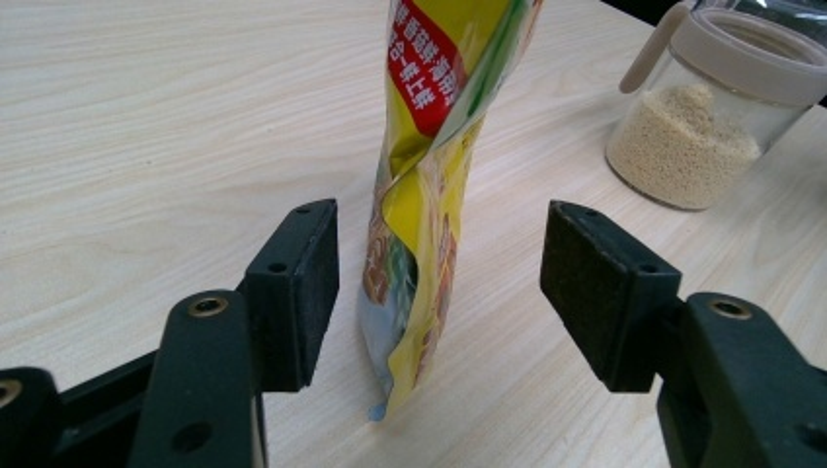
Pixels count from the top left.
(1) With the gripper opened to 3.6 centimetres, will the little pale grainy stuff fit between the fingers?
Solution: No.
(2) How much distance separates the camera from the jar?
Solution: Roughly 21.2 centimetres from the viewpoint.
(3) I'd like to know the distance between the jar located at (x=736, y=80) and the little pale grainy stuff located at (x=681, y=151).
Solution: Looks like 4.3 centimetres.
